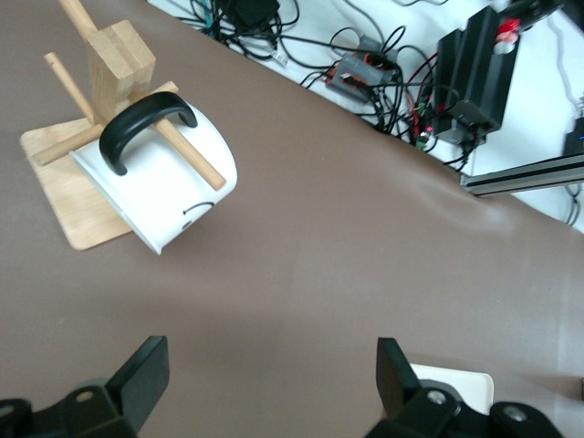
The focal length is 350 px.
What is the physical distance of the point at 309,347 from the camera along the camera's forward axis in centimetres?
60.9

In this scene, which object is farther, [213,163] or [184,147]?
[213,163]

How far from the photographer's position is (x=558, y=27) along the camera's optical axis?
43.74 inches

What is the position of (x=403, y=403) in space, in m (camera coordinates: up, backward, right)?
(-0.058, -0.112, 0.035)

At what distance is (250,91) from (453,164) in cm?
51.0

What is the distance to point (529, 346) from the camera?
90.4 cm

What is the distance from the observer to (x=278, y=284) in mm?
591

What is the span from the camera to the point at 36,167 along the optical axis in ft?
1.443

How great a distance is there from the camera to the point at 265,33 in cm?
60.6

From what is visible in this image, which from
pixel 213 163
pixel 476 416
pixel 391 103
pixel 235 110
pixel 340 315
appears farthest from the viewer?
pixel 391 103

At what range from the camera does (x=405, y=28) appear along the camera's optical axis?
79.0 centimetres

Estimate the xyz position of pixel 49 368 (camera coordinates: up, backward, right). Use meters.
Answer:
(-0.181, -0.436, -0.305)

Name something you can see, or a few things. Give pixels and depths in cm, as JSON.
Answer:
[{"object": "white smiley mug", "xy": [160, 186], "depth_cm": 23.9}]

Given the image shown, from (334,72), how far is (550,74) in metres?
0.836

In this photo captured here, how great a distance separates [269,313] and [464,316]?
48.5 cm

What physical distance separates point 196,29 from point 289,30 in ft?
0.579

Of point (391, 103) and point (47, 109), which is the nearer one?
point (47, 109)

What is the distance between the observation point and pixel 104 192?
0.757ft
